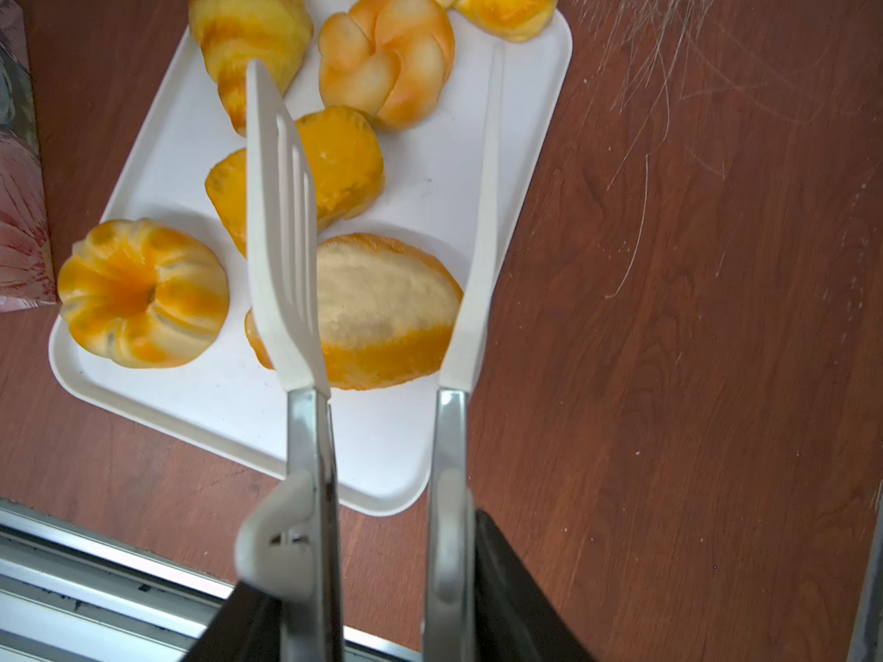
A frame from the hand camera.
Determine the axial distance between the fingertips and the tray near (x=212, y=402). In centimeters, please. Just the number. 14.5
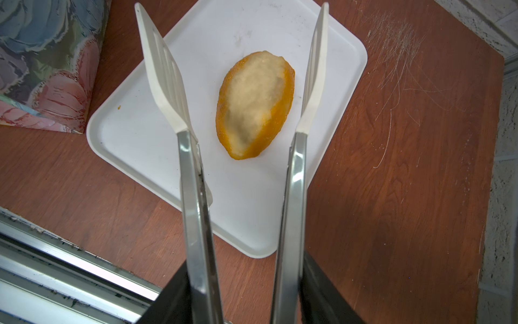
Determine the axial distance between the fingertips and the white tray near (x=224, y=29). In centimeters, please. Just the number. 26.5
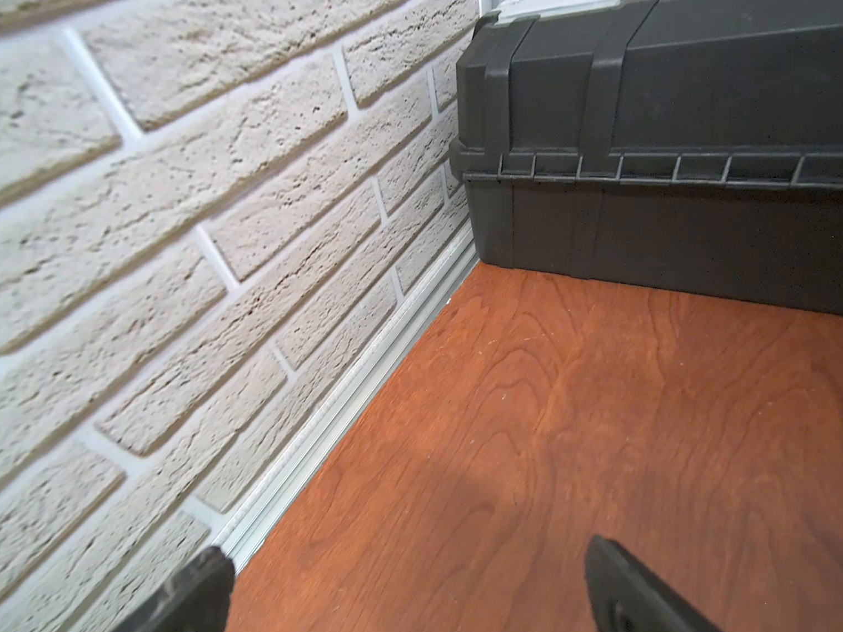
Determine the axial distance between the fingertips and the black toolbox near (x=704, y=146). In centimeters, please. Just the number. 19.6
